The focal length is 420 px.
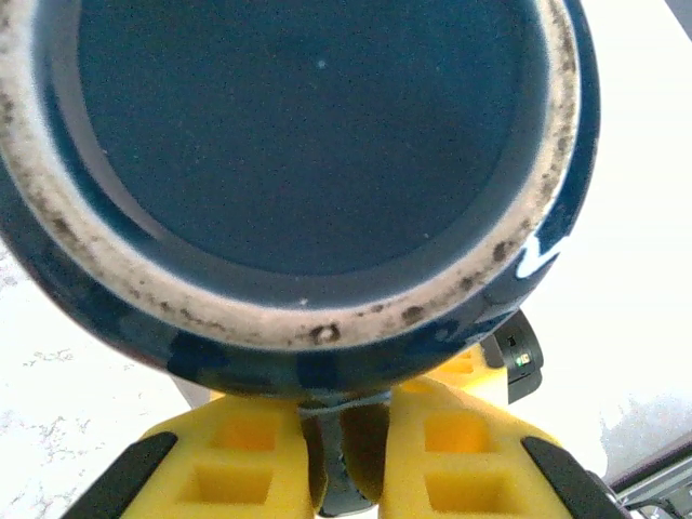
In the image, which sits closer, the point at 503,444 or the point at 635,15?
the point at 503,444

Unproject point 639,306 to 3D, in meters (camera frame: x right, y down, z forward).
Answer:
(0.455, 0.075, 0.646)

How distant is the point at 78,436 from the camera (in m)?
0.453

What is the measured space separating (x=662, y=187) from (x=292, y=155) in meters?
0.749

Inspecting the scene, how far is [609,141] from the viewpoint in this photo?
62.7 centimetres

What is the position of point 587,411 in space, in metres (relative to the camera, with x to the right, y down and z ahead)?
(0.388, 0.245, 0.668)

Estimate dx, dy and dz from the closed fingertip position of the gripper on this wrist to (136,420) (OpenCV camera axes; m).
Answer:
(-0.267, 0.178, 0.443)

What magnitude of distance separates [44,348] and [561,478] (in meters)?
0.572

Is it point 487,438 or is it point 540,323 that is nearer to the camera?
point 487,438

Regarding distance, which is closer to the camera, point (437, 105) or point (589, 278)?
point (437, 105)

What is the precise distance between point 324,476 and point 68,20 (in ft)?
0.265

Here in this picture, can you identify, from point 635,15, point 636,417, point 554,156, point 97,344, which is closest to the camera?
point 554,156

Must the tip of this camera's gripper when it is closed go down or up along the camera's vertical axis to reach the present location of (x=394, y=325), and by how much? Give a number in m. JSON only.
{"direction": "up", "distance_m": 0.021}

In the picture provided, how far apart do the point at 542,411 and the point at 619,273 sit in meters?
0.248

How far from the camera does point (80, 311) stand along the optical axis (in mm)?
53

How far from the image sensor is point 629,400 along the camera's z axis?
2.165 ft

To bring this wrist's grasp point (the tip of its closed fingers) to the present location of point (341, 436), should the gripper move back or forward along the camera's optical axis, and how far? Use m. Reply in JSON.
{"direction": "back", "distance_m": 0.023}

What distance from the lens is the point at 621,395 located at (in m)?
0.660

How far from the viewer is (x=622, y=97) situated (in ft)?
2.028

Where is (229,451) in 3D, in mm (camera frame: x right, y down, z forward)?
(-16, 28, 60)

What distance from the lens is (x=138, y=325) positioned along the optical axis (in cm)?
5.2

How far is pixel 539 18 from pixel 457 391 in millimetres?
62

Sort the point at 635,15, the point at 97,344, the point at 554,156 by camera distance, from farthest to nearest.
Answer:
the point at 635,15 > the point at 97,344 > the point at 554,156

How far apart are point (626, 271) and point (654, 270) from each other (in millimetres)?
41

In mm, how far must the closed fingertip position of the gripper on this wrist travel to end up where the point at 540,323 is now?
644

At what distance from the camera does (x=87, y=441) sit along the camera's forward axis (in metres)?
0.458

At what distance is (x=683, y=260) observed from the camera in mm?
631
